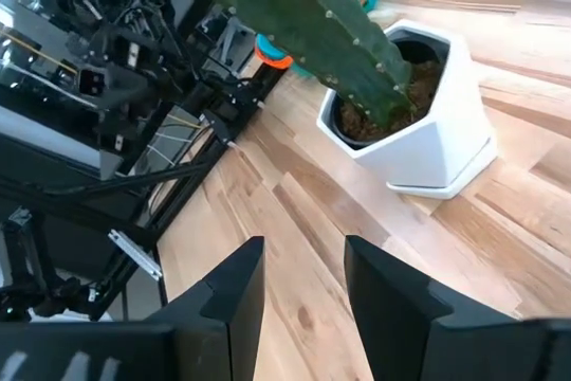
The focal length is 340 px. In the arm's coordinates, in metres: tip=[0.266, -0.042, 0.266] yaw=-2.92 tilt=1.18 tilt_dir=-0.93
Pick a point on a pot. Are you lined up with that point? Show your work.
Pot: pixel (427, 106)
Going straight down, the gripper lands at: (538, 369)
Gap right in the image ≈ 0.021 m (as if seen from straight overhead; perspective puts the point's pixel left of the landing spot)
Gap up in the image ≈ 0.185 m
Image right, in the arm's axes = (cos(yaw), sin(yaw)) = (cos(-2.92), sin(-2.92)) = (-0.976, -0.220)
Image up, in the arm's axes = (-sin(yaw), cos(yaw)) = (0.220, -0.976)
Move = gap right * image right + gap up * image up = 0.021 * (-0.976, -0.220) + 0.185 * (0.220, -0.976) = (0.020, -0.185) m
New position = tip + move = (0.266, -0.042) + (0.020, -0.185) = (0.286, -0.227) m
Length of the move = sqrt(0.020^2 + (-0.185)^2) = 0.186 m
Lined up (within 0.02 m)? 0.186 >= 0.02, so no
